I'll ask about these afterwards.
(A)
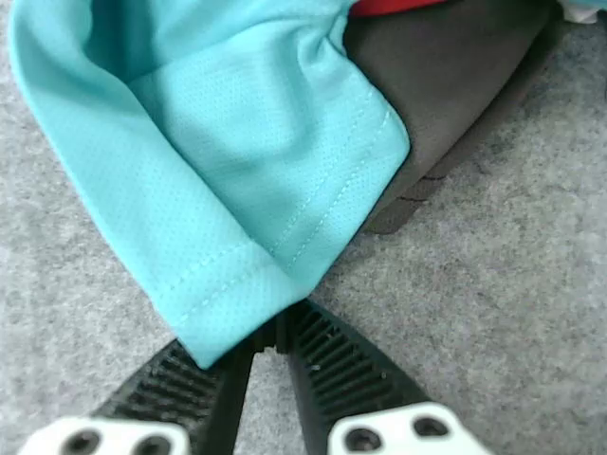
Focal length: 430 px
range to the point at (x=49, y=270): 6 inches
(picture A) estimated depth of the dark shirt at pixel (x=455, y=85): 5 inches
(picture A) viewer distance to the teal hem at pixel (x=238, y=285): 4 inches
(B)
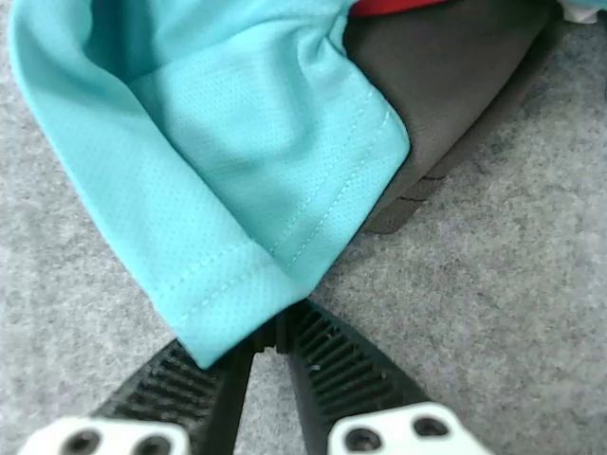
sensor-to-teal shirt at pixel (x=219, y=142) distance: 5 inches
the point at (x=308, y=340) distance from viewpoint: 4 inches
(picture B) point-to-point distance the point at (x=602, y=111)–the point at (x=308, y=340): 5 inches
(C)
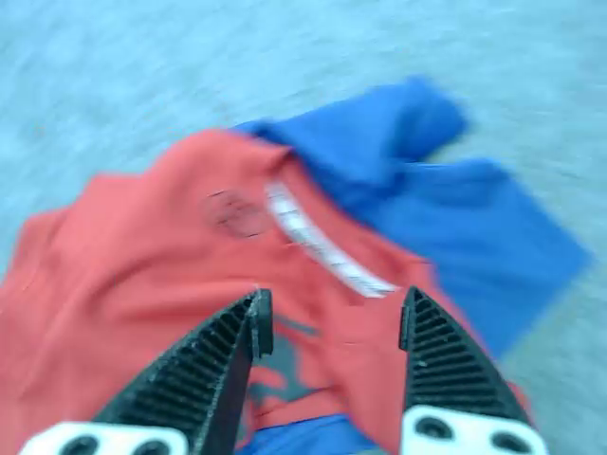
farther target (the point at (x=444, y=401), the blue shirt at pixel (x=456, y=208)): the blue shirt at pixel (x=456, y=208)
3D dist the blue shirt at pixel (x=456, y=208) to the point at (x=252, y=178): 5 inches
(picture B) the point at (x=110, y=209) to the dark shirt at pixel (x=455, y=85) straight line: 4 inches
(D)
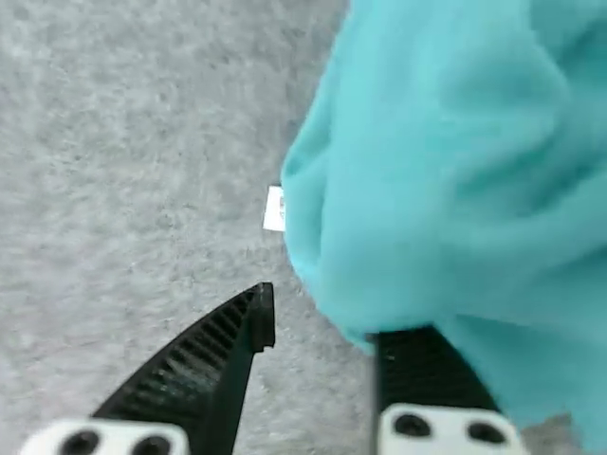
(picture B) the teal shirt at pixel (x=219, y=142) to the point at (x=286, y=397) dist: 3 inches
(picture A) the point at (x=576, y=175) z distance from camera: 5 inches
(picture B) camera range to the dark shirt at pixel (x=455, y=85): 5 inches
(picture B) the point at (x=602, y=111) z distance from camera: 5 inches
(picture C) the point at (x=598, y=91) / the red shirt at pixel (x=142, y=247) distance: 11 inches
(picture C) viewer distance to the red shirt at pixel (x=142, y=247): 9 inches
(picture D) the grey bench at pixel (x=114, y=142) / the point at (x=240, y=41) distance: 2 inches
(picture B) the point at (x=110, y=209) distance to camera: 4 inches
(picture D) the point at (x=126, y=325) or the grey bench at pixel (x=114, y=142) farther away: the point at (x=126, y=325)
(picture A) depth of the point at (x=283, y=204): 5 inches
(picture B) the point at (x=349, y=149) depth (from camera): 5 inches
